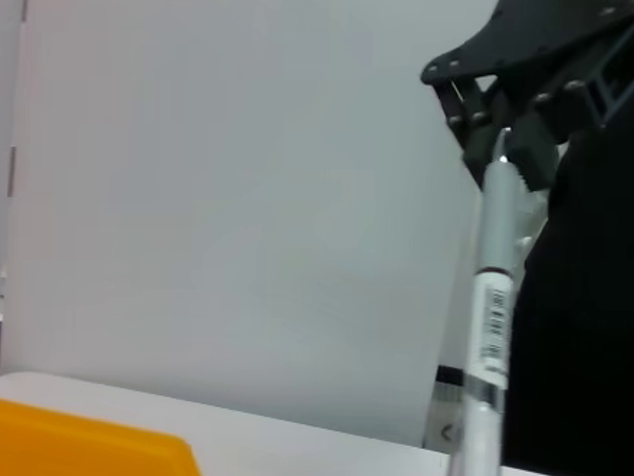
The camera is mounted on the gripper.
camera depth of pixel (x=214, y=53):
733 millimeters
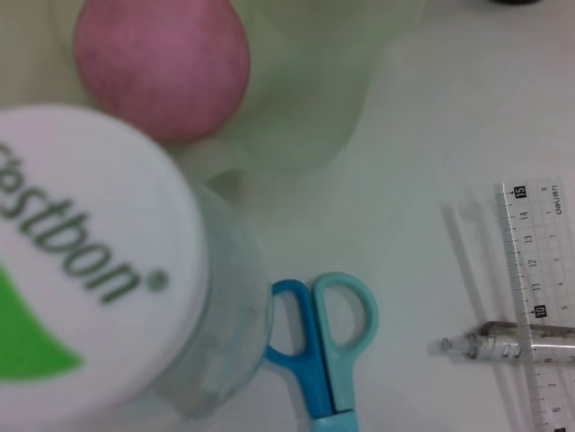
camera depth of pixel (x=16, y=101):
234 millimeters
